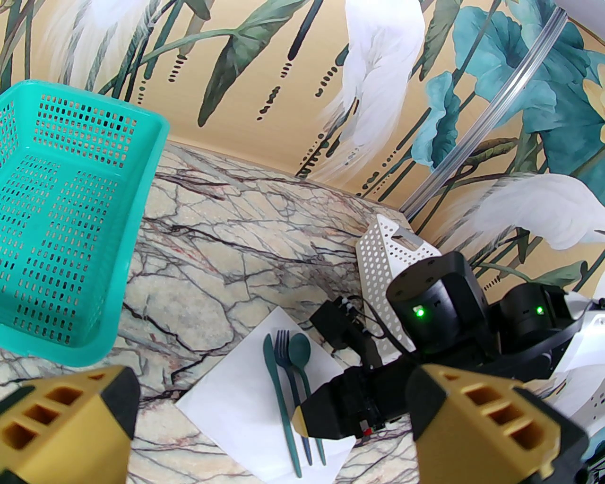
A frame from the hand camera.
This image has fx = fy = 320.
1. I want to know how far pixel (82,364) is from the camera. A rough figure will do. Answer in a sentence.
I'd estimate 16 cm.
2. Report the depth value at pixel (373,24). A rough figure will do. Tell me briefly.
Maybe 48 cm.
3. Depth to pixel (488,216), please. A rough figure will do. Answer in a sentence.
The depth is 70 cm.
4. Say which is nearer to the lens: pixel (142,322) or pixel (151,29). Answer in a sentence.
Pixel (142,322) is the nearer one.
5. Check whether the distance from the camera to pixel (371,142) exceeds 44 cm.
yes
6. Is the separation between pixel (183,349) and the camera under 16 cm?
no
